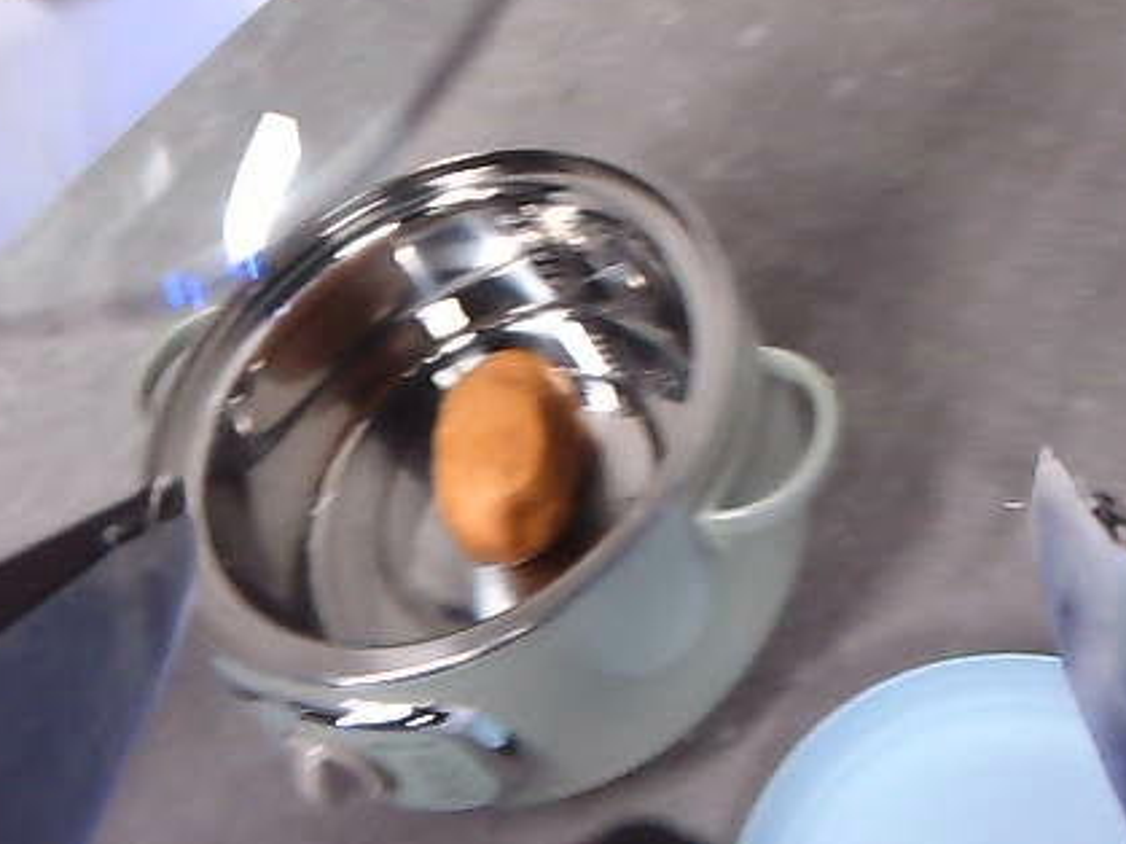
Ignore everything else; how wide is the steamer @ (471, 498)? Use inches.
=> 8.4
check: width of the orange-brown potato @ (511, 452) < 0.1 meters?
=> Yes
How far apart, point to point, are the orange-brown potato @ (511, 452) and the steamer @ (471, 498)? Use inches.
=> 0.9
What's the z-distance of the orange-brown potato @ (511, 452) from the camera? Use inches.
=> 17.9
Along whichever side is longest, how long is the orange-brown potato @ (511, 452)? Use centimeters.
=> 8.6
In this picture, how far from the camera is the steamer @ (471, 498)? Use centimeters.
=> 45.1
